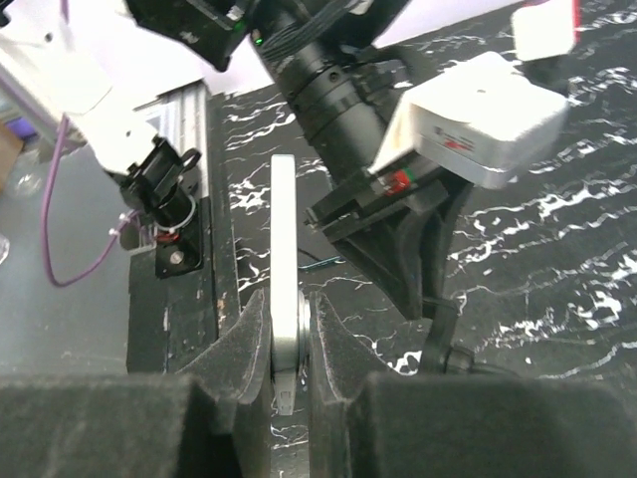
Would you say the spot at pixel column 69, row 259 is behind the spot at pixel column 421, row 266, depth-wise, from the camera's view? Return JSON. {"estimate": true}
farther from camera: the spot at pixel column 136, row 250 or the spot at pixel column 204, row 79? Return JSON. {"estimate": "spot at pixel column 204, row 79"}
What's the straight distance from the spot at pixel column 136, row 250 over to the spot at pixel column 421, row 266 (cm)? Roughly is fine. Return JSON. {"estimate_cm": 48}
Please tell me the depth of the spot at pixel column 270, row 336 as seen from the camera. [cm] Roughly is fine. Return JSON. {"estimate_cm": 10}
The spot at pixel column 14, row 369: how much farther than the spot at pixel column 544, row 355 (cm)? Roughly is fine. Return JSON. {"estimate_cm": 13}
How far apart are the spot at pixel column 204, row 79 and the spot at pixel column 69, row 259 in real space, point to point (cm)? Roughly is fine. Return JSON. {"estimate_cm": 41}
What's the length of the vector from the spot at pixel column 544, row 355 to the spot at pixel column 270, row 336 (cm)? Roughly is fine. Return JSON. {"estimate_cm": 41}
